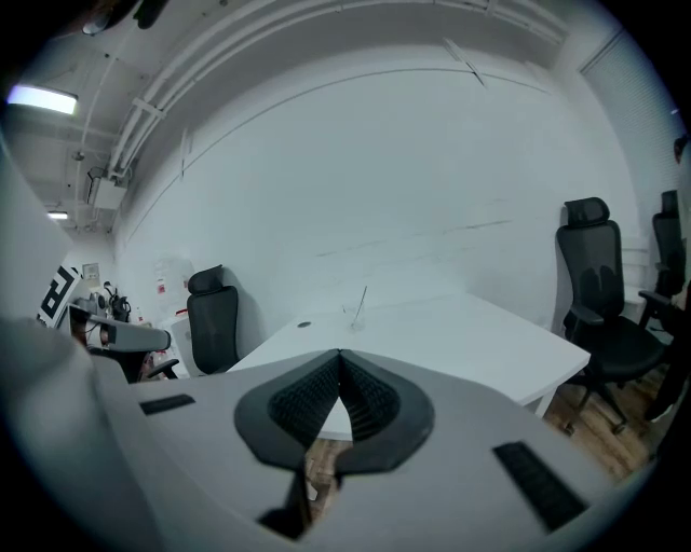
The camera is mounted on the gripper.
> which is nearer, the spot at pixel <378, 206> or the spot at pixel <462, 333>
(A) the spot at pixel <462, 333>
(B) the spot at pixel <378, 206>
(A) the spot at pixel <462, 333>
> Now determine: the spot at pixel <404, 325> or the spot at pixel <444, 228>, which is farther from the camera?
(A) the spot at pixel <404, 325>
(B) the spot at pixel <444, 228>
(B) the spot at pixel <444, 228>
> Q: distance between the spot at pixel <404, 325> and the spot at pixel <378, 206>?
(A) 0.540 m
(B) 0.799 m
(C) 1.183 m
(A) 0.540 m
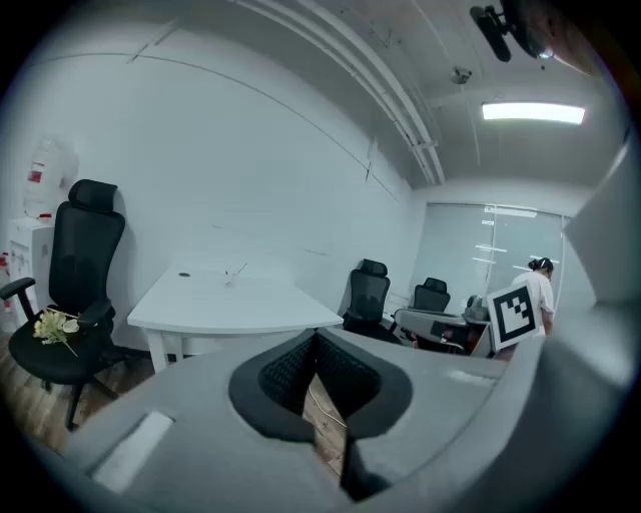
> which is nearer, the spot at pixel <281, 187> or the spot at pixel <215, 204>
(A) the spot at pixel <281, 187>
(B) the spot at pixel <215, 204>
(B) the spot at pixel <215, 204>
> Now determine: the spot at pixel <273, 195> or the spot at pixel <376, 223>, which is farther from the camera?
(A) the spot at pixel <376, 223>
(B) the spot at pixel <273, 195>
(A) the spot at pixel <376, 223>
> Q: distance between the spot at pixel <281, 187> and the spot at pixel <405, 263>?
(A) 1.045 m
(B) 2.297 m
(B) 2.297 m
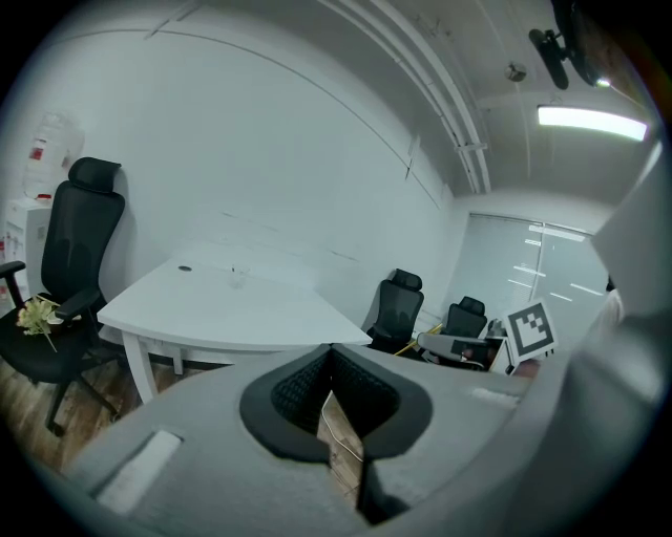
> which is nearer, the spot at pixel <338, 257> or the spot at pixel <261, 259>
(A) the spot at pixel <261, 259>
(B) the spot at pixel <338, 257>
(A) the spot at pixel <261, 259>
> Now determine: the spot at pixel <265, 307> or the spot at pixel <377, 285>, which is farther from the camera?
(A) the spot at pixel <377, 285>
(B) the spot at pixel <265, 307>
(A) the spot at pixel <377, 285>
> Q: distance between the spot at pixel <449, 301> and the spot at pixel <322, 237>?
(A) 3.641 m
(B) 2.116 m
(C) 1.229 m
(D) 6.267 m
(B) 2.116 m
